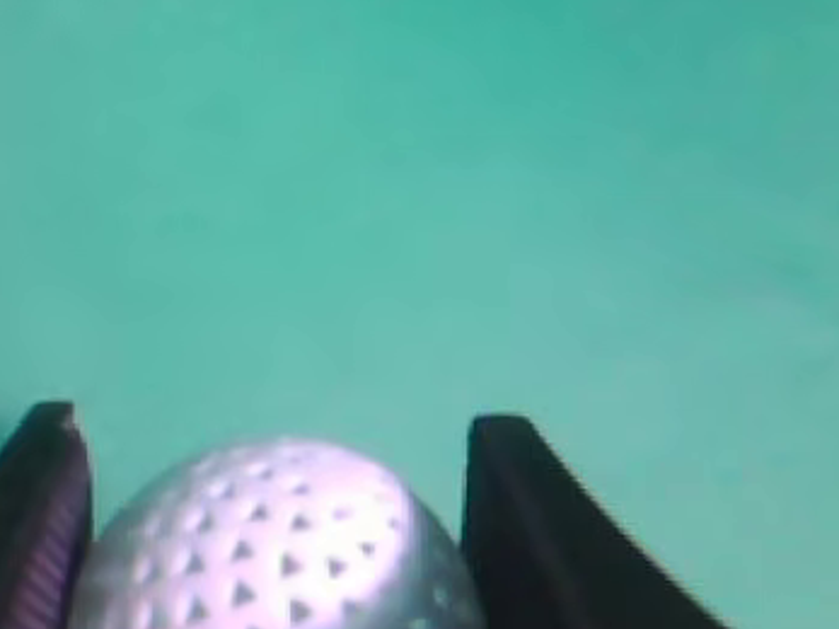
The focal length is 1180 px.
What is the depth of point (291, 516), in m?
0.100
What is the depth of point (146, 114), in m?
0.268
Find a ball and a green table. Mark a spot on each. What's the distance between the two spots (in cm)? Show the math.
Ball: pixel (274, 613), depth ≈ 9.2 cm
Green table: pixel (303, 47), depth ≈ 27.9 cm
Difference across the image ≈ 6.0 cm
Depth difference = 27.9 - 9.2 = 18.7 cm
Straight-line distance = sqrt(difference across the image^2 + depth difference^2) = sqrt(6.0^2 + 18.7^2) = 19.6 cm
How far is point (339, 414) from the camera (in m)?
0.215
